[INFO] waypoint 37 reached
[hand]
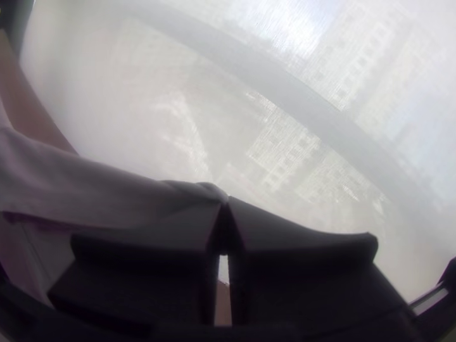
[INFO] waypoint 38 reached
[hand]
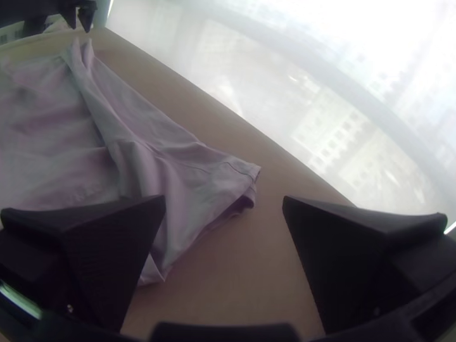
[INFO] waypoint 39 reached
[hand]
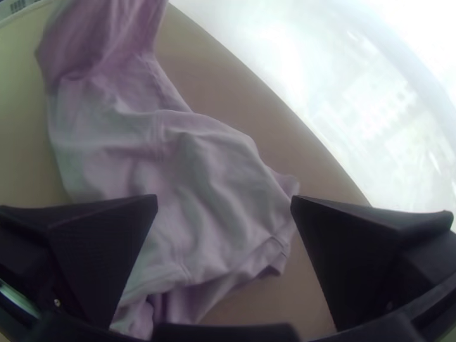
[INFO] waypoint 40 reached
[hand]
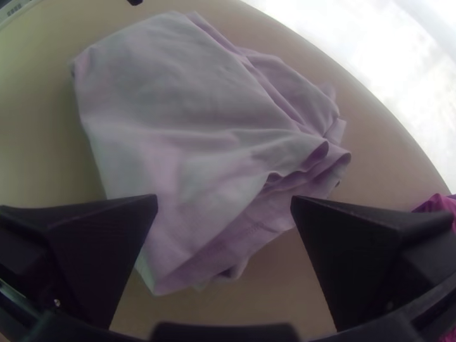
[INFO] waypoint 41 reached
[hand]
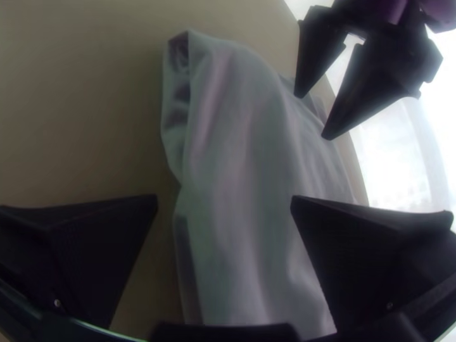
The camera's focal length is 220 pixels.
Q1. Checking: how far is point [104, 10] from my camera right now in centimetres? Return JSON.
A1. {"result_cm": 13.0}

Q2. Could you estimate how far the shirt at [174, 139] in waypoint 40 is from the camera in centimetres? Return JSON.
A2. {"result_cm": 14.1}

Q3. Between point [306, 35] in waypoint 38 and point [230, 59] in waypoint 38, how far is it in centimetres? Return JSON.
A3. {"result_cm": 27.7}

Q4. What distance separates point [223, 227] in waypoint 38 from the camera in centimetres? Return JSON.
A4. {"result_cm": 29.9}

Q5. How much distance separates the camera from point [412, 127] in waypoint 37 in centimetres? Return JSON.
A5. {"result_cm": 27.8}

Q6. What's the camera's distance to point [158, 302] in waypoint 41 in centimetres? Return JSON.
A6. {"result_cm": 11.1}

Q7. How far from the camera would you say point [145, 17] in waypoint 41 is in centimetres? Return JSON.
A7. {"result_cm": 15.6}

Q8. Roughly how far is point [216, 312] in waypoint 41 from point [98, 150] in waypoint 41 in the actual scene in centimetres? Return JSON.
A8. {"result_cm": 11.9}

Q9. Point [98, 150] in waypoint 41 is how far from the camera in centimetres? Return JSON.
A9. {"result_cm": 11.5}

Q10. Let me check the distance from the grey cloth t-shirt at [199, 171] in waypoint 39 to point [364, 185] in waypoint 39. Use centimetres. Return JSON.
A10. {"result_cm": 52.5}

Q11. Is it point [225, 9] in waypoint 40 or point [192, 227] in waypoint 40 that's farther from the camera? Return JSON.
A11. {"result": "point [225, 9] in waypoint 40"}

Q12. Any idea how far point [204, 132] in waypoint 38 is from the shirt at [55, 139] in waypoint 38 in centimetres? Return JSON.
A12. {"result_cm": 28.0}

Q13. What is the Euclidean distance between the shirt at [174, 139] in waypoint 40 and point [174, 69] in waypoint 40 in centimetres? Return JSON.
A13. {"result_cm": 7.1}

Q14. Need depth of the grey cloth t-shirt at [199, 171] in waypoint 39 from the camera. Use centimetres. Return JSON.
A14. {"result_cm": 22.4}

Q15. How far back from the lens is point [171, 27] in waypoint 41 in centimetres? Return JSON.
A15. {"result_cm": 17.2}

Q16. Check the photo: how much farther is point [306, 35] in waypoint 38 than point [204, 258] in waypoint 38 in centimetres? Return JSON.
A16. {"result_cm": 25.2}

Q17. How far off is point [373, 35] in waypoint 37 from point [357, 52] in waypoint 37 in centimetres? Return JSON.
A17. {"result_cm": 4.6}

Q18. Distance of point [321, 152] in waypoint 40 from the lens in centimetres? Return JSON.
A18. {"result_cm": 14.6}

